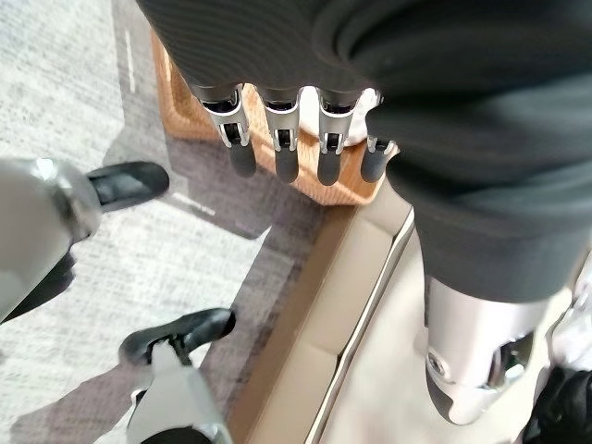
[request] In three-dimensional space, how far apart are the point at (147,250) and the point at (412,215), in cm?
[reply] 48.5 cm.
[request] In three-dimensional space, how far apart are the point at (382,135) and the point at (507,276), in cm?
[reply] 4.3 cm.
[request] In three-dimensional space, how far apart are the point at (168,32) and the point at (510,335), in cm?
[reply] 11.6 cm.
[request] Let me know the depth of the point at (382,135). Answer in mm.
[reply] 70 mm.
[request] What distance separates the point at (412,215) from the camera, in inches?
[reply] 19.6 in.
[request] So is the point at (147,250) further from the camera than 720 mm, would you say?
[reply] No.
